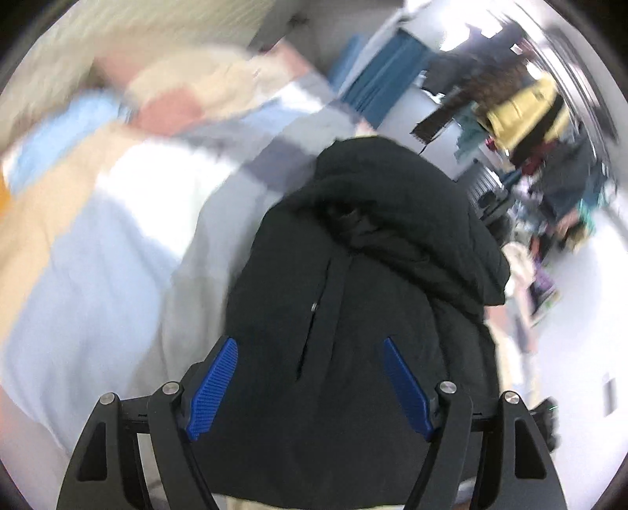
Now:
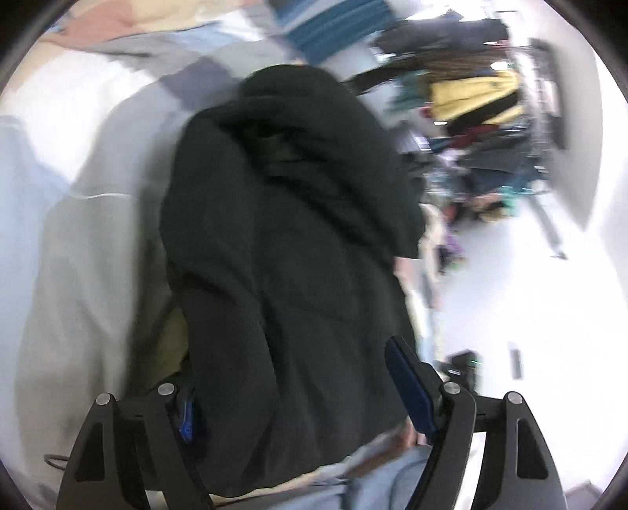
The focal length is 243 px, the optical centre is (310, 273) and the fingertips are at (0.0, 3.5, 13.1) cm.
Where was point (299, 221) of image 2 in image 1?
[383, 285]
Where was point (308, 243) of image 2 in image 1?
[391, 305]
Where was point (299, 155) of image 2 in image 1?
[375, 226]
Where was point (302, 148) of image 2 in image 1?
[377, 220]
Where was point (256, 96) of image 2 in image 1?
[328, 178]
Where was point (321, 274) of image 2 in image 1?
[403, 335]
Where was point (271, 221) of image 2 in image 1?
[355, 288]
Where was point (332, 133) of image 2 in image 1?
[400, 200]
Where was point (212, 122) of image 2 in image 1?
[295, 206]
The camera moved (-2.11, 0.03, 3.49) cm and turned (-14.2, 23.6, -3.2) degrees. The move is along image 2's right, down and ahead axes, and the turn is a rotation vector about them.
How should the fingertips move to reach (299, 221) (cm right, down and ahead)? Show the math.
Same point in image 1: (383, 285)
Lens distortion: too large to triangulate
Depth by eye ≈ 29.4 cm
Right of the camera ≈ -1.3 cm
Down from the camera ≈ -6.5 cm
Offset = (right, down, depth) - fingertips = (-1.3, -6.5, 29.4) - (0.0, 3.5, 13.1) = (-1.3, -10.0, 16.3) cm
Would the fingertips close on that exact spot? no
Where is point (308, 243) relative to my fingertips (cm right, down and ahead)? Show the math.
Same point in image 1: (391, 305)
Lens distortion: too large to triangulate
Depth by eye ≈ 29.1 cm
Right of the camera = (x - centre x) * depth / focal length = (308 - 310) * 29.1 / 243 = -0.2 cm
Down from the camera = (y - centre y) * depth / focal length = (243 - 273) * 29.1 / 243 = -3.6 cm
Offset = (right, down, depth) - fingertips = (-0.2, -3.6, 29.1) - (0.0, 3.5, 13.1) = (-0.2, -7.1, 16.0) cm
Would the fingertips close on that exact spot? no
